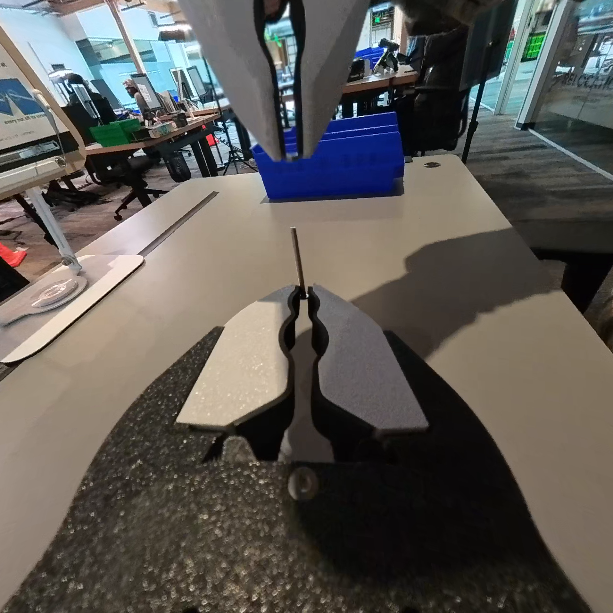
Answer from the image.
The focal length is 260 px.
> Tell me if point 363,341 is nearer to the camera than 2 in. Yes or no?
No.
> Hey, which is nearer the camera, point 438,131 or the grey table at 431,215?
grey table at 431,215
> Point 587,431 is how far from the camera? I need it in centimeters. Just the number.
17.2
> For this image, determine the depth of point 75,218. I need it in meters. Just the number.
3.174
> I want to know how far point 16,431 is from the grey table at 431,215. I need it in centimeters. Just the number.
56.4
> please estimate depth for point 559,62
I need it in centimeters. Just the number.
281.9
